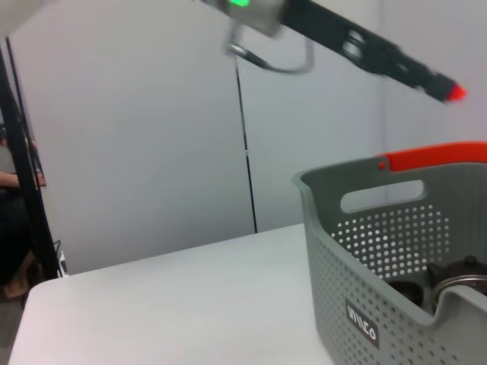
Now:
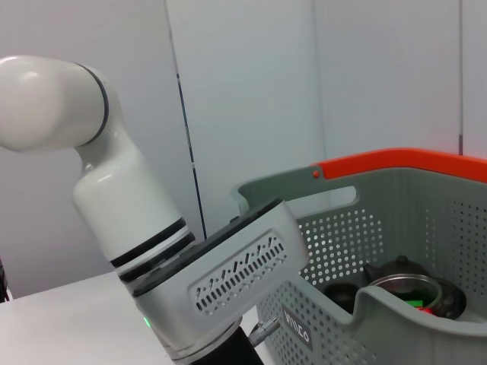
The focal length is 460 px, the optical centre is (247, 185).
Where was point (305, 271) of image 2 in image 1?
[365, 265]
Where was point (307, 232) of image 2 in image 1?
[369, 225]
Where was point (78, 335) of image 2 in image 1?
[133, 314]
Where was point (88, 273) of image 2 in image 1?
[141, 254]
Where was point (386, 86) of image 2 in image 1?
[460, 75]
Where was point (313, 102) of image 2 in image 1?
[375, 91]
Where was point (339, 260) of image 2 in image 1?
[401, 257]
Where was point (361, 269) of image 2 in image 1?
[424, 268]
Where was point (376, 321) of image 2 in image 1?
[462, 323]
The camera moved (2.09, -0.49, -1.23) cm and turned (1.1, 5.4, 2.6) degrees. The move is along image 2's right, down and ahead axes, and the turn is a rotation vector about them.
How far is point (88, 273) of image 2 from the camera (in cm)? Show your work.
In image 1: (141, 254)
Lens distortion: small
With the camera's turn undone = (141, 254) rotated by (-1.1, -5.4, -2.6) degrees = (97, 271)
Parallax in x = 97 - 88 = 9 px, too small to triangulate
Estimated depth ~ 91.5 cm
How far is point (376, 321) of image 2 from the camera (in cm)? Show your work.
In image 1: (462, 323)
Lens distortion: small
With the camera's turn undone = (462, 323) rotated by (-1.1, -5.4, -2.6) degrees = (418, 318)
Parallax in x = 418 - 376 = 42 px
Pixels from centre = 418 - 247 = 171 px
Depth = (focal length * move right - pixels from centre * move ahead) / parallax = (460 * 2.09 - 171 * (-1.23)) / 42 = (961.4 - (-210.33)) / 42 = 1171.73 / 42 = 27.9 cm
